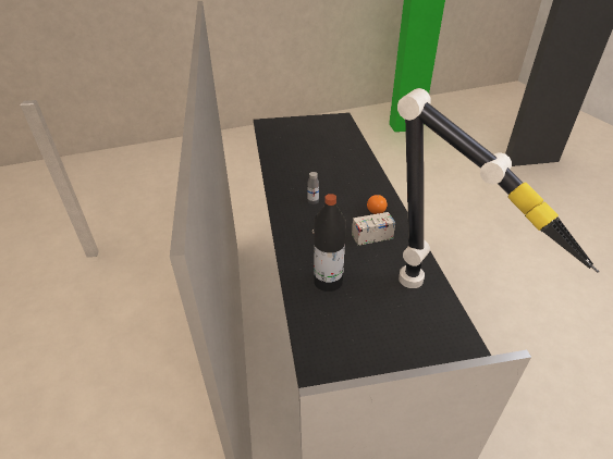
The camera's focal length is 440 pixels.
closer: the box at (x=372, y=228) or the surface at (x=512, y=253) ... The box at (x=372, y=228).
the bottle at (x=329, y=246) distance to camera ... 1.19 m.
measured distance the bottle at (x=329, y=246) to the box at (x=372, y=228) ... 0.29 m.
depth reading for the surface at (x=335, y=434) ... 1.03 m.
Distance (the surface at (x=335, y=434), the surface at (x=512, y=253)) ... 2.05 m.
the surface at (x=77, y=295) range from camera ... 2.43 m.
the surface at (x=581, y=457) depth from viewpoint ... 1.71 m.
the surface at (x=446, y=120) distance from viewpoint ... 1.02 m.
